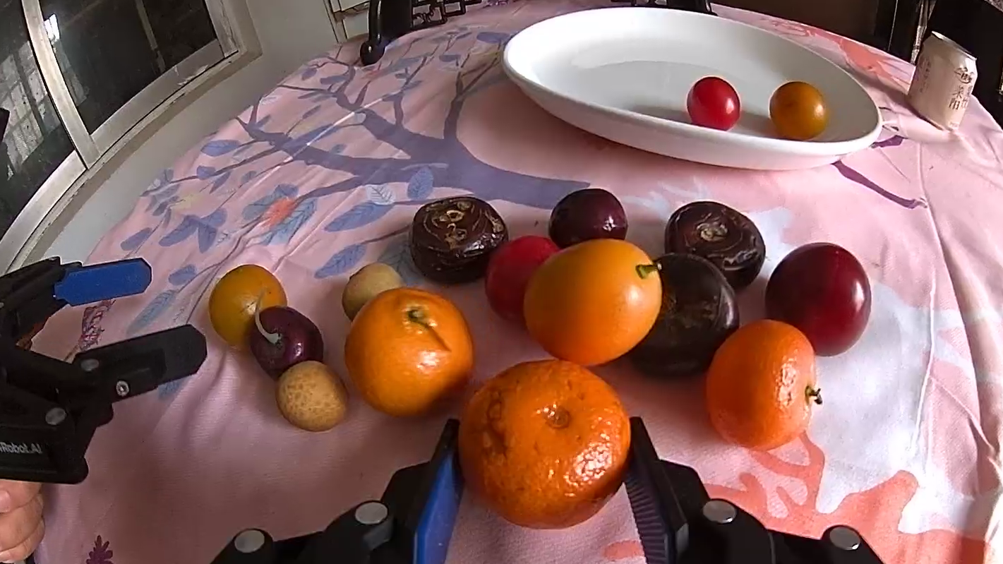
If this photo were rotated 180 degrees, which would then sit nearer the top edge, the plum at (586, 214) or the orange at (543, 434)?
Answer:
the orange
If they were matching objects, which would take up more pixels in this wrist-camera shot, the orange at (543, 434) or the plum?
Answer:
the orange
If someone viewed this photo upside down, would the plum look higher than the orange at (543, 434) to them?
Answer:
no
